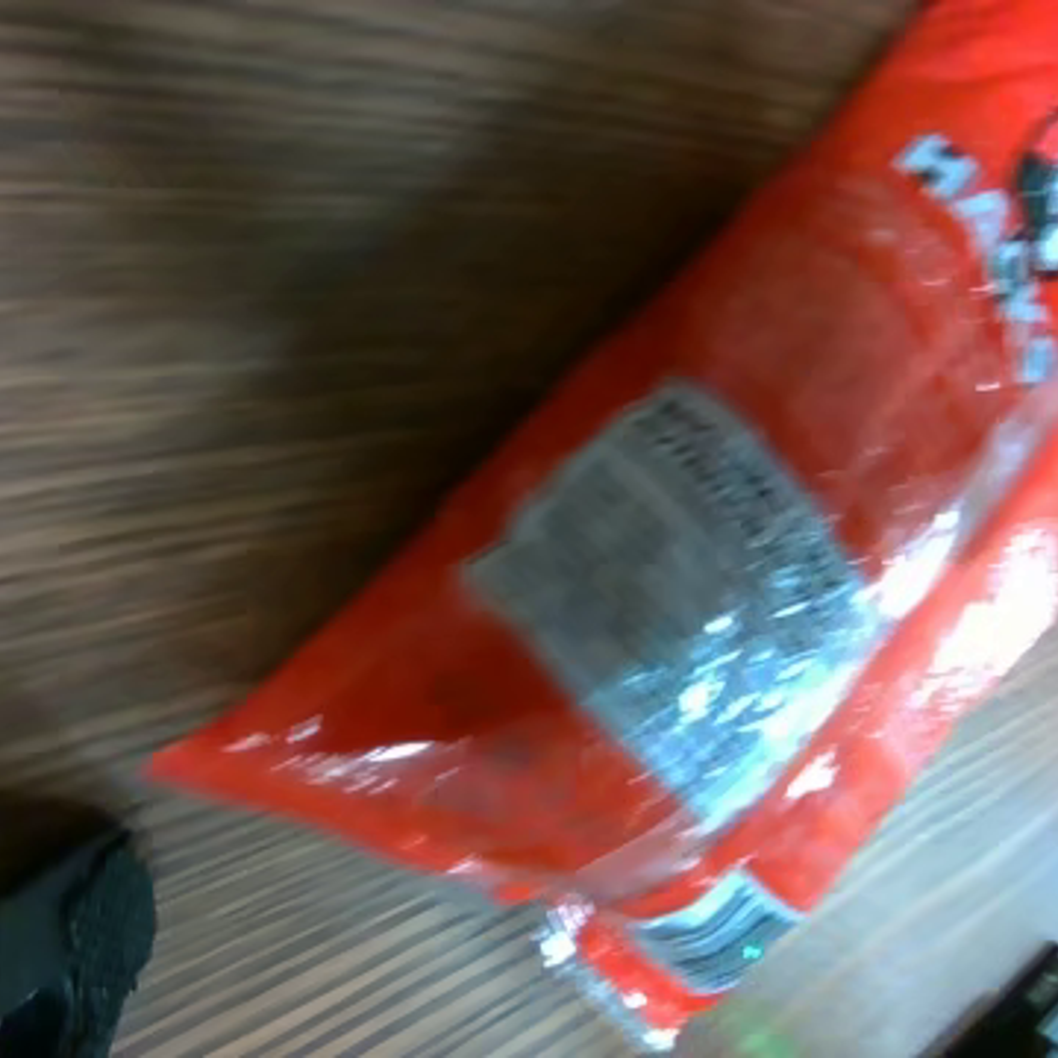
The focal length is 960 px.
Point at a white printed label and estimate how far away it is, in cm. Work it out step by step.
Pixel: (671, 583)
Endpoints: (584, 706), (800, 490)
Size in pixels = sqrt((800 - 584)^2 + (706 - 490)^2) = 305 px
Physical size: about 3.1 cm
Depth = focal length * physical size / size in pixels = 960 * 3.1 / 305 = 9.8 cm
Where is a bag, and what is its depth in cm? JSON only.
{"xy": [618, 709], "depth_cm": 9.4}
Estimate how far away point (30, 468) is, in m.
0.078
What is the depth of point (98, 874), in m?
0.087
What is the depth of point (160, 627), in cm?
9.1
